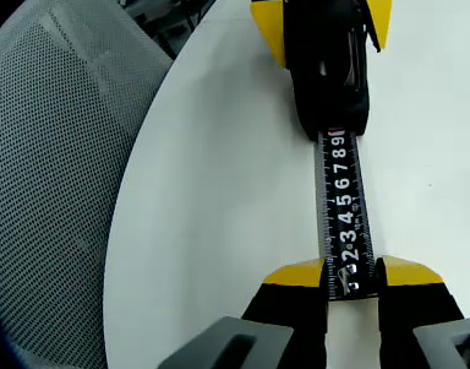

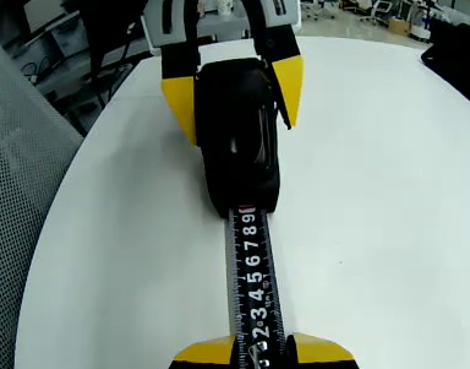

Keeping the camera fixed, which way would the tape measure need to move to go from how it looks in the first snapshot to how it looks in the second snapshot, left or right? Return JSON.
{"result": "left"}

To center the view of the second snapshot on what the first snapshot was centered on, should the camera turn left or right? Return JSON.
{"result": "left"}

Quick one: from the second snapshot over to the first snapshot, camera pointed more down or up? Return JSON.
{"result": "down"}

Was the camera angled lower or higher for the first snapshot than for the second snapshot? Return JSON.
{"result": "lower"}

